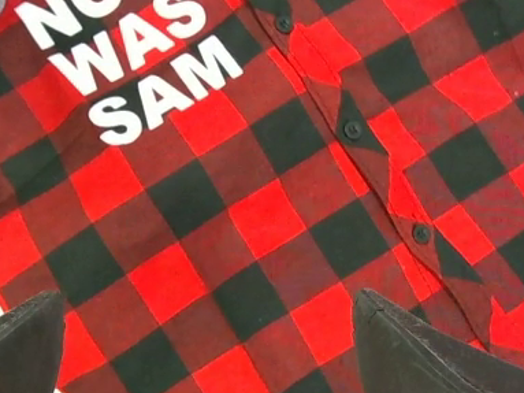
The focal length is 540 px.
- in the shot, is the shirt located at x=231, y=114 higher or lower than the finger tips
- Higher.
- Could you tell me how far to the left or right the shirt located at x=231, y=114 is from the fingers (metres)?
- Right by 0.010 m.
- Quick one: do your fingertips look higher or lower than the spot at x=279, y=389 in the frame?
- Higher.
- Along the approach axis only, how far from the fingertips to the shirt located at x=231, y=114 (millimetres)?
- Approx. 200 mm.
